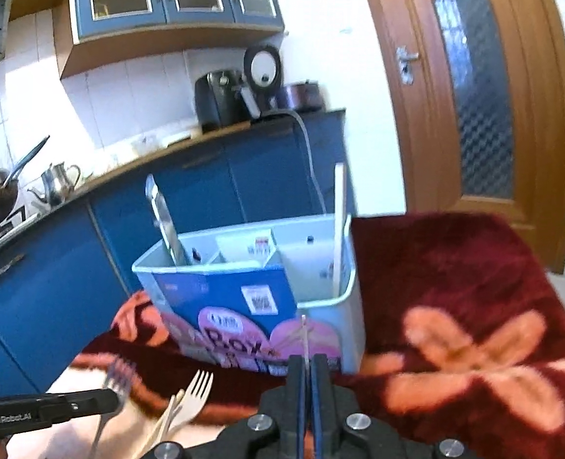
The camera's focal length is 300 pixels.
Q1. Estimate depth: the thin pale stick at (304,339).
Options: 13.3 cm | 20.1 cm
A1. 20.1 cm

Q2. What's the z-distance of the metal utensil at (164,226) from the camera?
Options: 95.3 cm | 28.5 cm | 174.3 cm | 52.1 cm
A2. 28.5 cm

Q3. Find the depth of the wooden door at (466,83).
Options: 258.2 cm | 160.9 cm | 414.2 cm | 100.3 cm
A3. 100.3 cm

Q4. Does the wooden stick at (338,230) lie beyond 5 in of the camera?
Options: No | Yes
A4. Yes

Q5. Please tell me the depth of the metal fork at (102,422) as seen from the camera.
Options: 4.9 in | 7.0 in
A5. 7.0 in

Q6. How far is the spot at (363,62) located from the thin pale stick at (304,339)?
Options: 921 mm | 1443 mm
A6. 1443 mm

